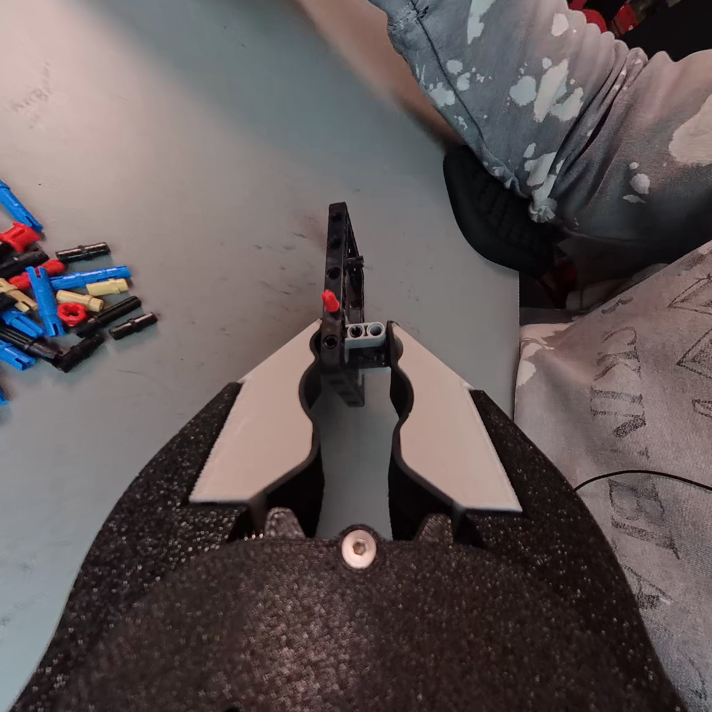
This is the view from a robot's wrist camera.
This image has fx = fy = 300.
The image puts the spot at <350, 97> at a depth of 242 millimeters.
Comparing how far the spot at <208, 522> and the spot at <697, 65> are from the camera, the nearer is the spot at <208, 522>.
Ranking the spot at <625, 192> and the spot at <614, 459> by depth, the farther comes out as the spot at <625, 192>.
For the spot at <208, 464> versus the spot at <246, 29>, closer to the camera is the spot at <208, 464>.
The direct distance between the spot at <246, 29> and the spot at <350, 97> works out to 81 millimeters.
